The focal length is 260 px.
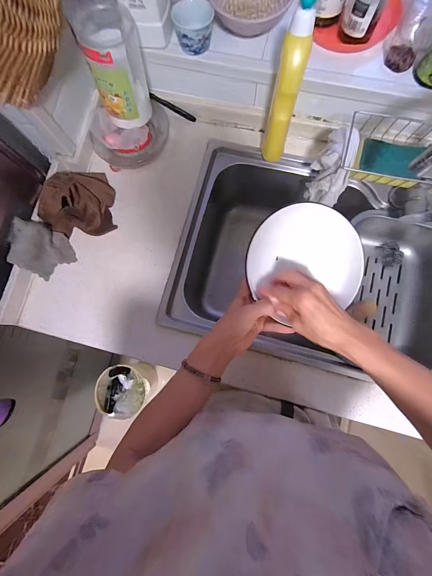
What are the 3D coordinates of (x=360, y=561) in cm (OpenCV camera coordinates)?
(9.6, 18.3, 17.2)

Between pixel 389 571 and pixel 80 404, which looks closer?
pixel 389 571

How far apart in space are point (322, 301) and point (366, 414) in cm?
32.5

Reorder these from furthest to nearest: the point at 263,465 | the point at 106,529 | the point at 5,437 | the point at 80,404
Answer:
the point at 80,404, the point at 5,437, the point at 263,465, the point at 106,529

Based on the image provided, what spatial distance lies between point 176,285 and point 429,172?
51.4 centimetres

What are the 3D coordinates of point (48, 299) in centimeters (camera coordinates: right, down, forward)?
(-37.6, 2.6, 57.7)

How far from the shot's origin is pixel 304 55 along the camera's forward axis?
409 mm

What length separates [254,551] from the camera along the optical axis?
0.162 metres

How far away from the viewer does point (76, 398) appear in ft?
3.083

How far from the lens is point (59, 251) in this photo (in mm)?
575

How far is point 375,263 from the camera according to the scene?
25.58 inches

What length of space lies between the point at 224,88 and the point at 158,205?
0.312 metres

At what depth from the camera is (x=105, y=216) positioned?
591 millimetres

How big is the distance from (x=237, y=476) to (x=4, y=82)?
0.605 m

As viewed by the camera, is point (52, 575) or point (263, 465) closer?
point (52, 575)

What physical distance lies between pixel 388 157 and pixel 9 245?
0.744 metres

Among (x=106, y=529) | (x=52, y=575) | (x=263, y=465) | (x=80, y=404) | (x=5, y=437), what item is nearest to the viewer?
(x=52, y=575)

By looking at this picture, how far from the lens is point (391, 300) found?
24.91 inches

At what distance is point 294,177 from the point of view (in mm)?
618

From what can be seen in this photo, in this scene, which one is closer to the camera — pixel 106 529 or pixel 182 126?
pixel 106 529

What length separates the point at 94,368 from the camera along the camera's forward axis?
40.07 inches

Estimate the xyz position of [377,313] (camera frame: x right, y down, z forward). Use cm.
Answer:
(39.6, 6.3, 63.0)

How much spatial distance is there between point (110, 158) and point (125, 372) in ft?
2.641
